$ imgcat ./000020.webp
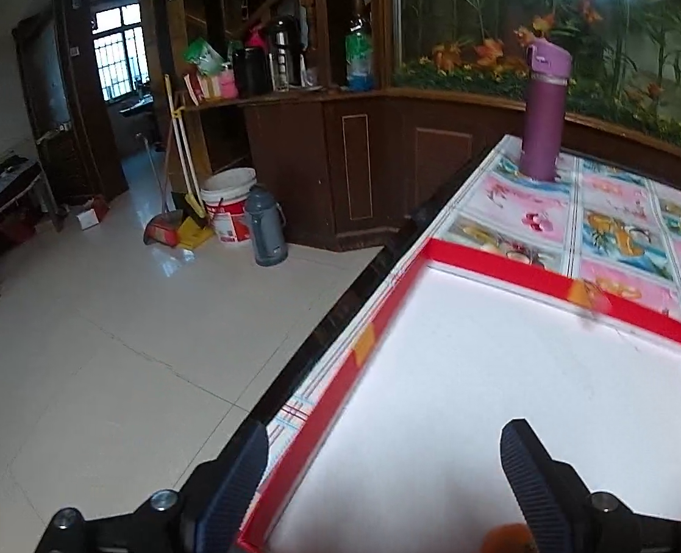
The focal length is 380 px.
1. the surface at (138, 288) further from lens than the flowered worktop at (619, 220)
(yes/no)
yes
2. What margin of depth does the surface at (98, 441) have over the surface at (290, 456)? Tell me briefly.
Roughly 842 mm farther from the camera.
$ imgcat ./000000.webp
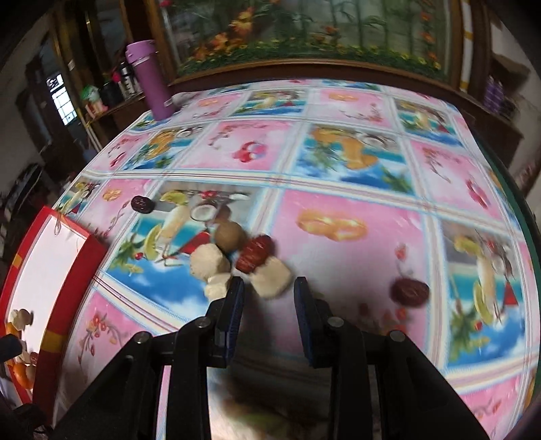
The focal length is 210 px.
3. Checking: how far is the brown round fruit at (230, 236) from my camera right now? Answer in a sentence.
Its depth is about 139 mm.
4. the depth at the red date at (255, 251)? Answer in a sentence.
I'd estimate 133 mm.
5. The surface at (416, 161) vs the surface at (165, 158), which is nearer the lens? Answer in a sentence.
The closer one is the surface at (416, 161).
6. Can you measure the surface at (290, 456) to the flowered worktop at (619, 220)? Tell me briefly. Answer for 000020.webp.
Somewhere around 497 mm.
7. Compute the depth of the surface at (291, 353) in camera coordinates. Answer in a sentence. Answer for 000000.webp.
I'd estimate 104 mm.
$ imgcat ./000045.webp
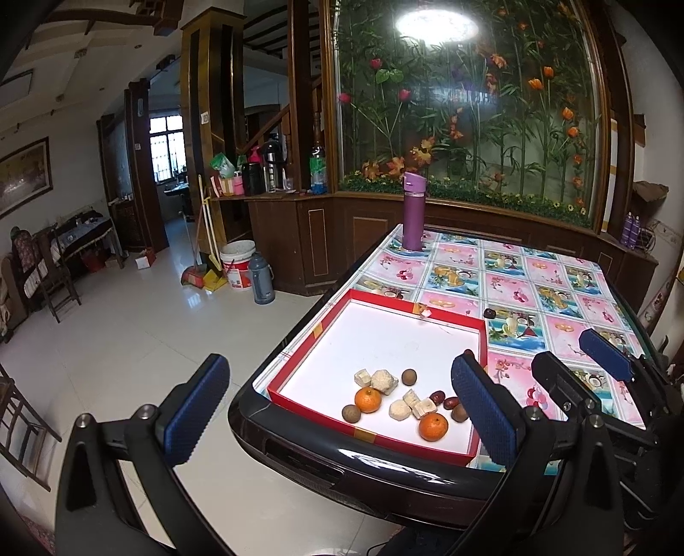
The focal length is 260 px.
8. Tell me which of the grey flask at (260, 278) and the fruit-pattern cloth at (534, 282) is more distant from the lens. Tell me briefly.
The grey flask, by depth.
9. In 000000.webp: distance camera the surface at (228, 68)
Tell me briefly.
About 912 mm.
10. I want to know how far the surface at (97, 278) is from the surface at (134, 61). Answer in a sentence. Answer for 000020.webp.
They're about 3989 mm apart.
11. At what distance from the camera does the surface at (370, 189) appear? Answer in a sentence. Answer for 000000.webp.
That's 171 mm.
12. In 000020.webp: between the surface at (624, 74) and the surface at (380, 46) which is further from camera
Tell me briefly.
The surface at (380, 46).
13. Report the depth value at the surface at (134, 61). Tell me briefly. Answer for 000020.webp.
Looks like 4012 mm.
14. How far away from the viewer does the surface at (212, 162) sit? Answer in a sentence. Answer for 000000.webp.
It's about 229 mm away.
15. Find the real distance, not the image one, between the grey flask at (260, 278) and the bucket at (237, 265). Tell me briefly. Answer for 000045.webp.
Somewhere around 281 mm.
